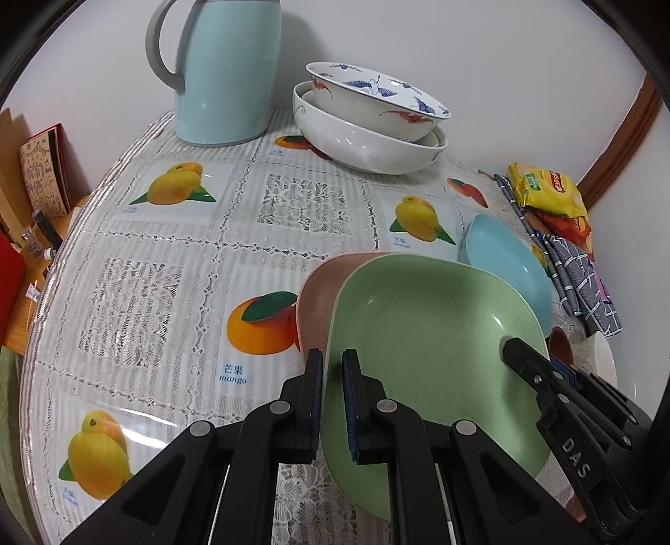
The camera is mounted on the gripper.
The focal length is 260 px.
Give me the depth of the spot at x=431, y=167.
343 millimetres
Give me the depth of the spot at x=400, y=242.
226 millimetres
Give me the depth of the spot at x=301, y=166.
253 millimetres
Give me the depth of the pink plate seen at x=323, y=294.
150 millimetres
